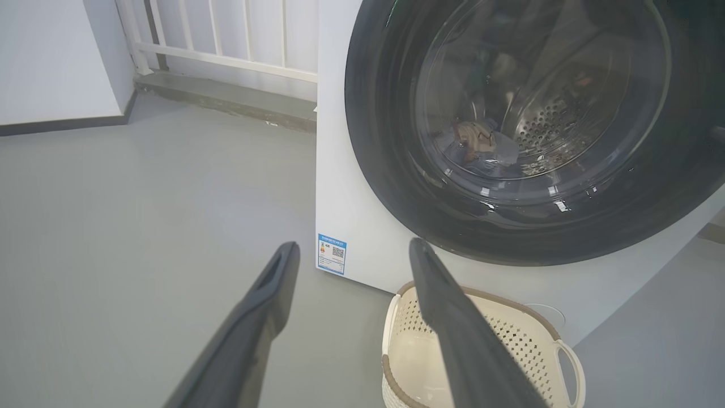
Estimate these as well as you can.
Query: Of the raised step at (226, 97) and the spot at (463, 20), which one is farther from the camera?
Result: raised step at (226, 97)
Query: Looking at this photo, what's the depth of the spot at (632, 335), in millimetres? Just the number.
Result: 602
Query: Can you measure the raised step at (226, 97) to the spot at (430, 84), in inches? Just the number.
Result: 45.9
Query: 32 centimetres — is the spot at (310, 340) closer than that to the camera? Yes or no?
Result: no
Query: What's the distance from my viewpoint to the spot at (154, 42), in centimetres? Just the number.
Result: 120.4
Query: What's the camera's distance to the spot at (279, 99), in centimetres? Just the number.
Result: 129.8
